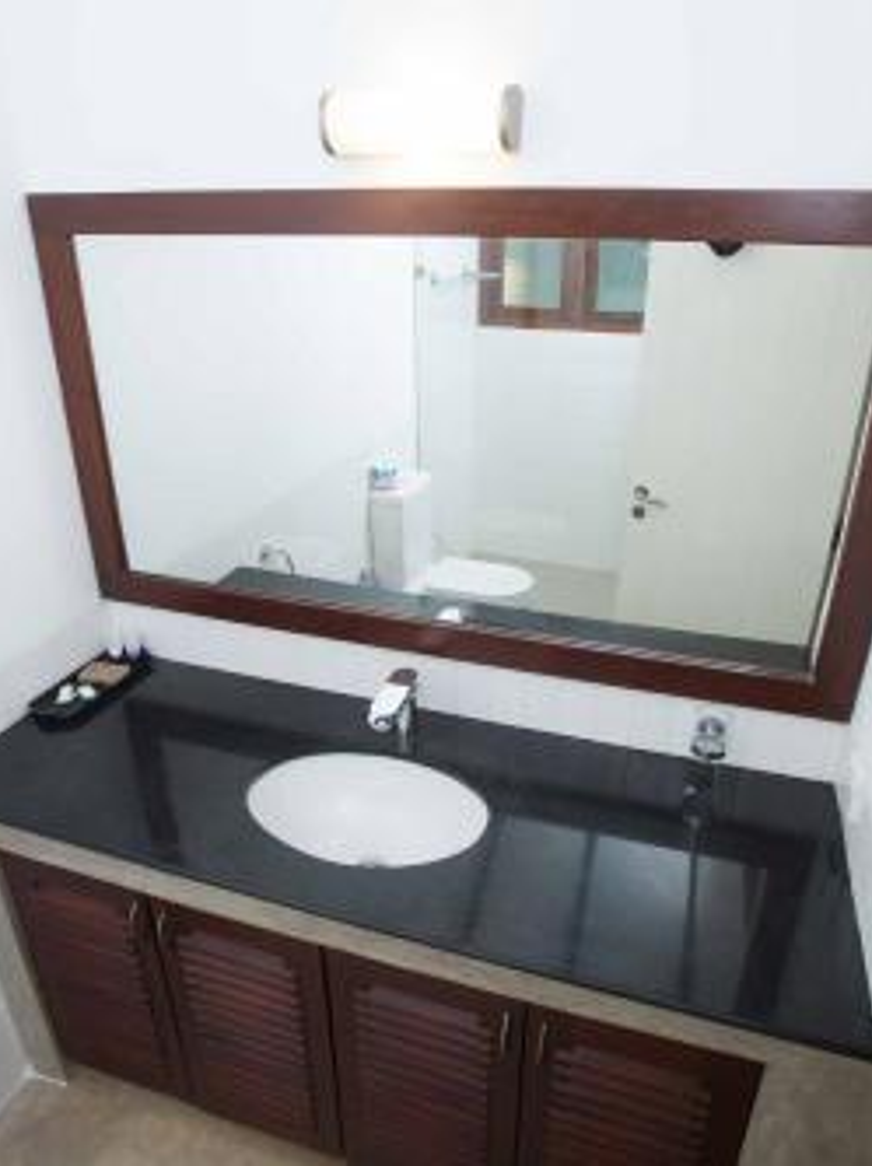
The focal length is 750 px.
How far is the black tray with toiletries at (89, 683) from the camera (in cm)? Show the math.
Endpoints: (37, 725), (144, 648)
Real size ~ 29.5 cm
Size in the image = sqrt((144 - 37)**2 + (725 - 648)**2) = 132 px
Depth = focal length * real size / size in the image = 750 * 29.5 / 132 = 167.6 cm
